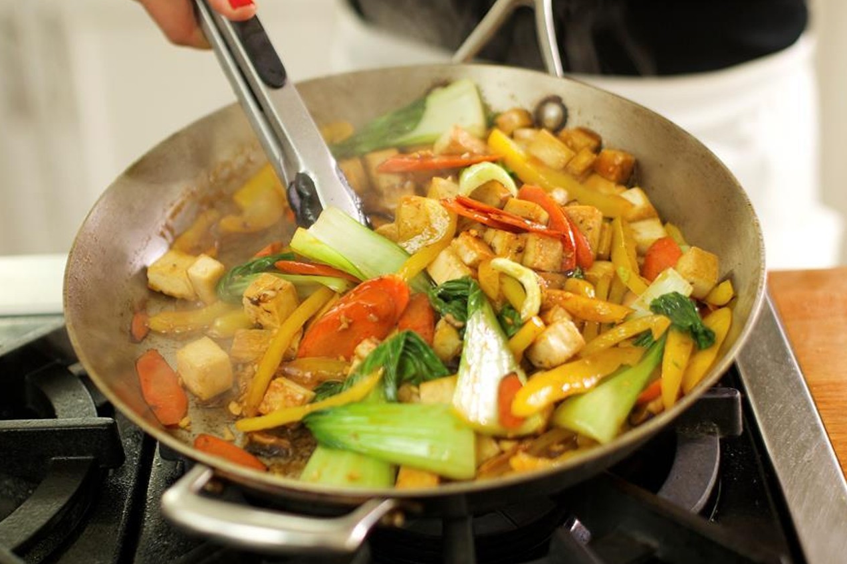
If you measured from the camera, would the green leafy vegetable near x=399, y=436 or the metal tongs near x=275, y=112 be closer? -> the green leafy vegetable
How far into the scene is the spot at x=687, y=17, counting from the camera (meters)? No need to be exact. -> 0.89 meters
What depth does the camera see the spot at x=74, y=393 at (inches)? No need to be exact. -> 25 inches
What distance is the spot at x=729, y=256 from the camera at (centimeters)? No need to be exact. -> 64 centimeters
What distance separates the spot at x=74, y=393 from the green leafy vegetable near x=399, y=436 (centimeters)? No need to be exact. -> 16 centimeters
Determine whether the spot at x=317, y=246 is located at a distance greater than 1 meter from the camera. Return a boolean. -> false
